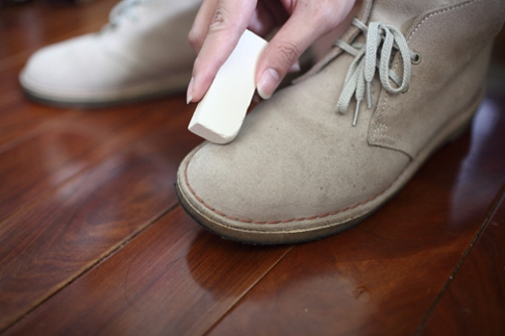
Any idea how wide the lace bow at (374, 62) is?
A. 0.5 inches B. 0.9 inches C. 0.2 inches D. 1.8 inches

D.

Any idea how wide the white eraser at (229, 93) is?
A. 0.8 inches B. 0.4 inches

A.

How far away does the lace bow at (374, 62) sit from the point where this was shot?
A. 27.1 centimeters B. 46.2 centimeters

A.

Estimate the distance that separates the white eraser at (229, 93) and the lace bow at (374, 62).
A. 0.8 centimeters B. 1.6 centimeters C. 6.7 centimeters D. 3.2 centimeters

C.

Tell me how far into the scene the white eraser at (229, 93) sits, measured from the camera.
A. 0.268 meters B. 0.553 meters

A.

